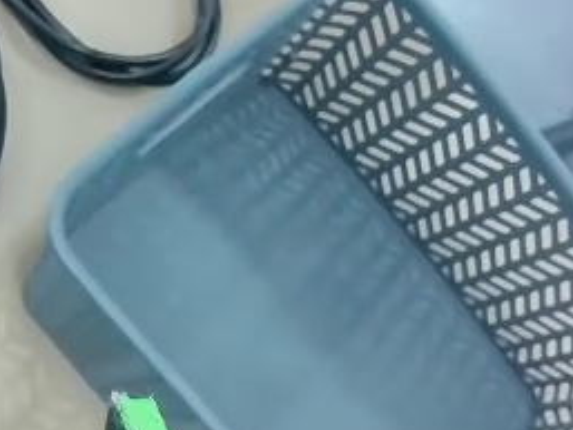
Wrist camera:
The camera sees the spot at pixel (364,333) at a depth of 46.6 cm.
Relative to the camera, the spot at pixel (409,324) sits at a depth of 48.0 cm.
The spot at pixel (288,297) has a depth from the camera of 44.9 cm.
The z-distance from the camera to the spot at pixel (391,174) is 47.2 cm.
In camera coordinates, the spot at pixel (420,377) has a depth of 47.5 cm.
